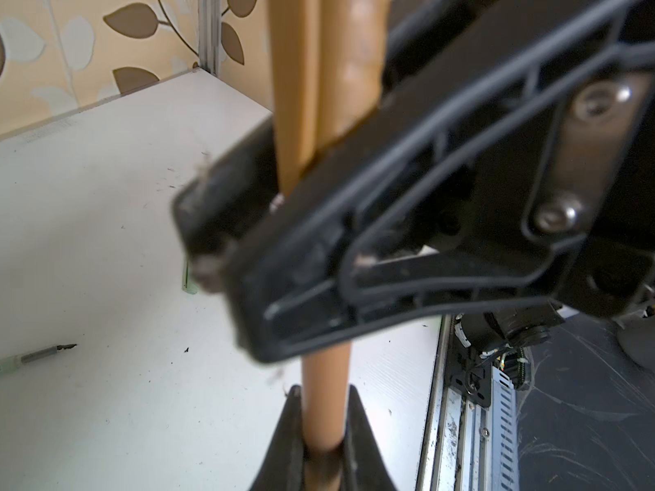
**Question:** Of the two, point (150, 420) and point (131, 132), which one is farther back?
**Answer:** Point (131, 132)

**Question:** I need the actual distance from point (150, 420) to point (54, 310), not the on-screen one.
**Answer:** 6.2 inches

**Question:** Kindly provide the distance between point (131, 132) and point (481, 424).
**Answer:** 27.3 inches

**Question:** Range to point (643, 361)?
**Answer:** 21.1 inches

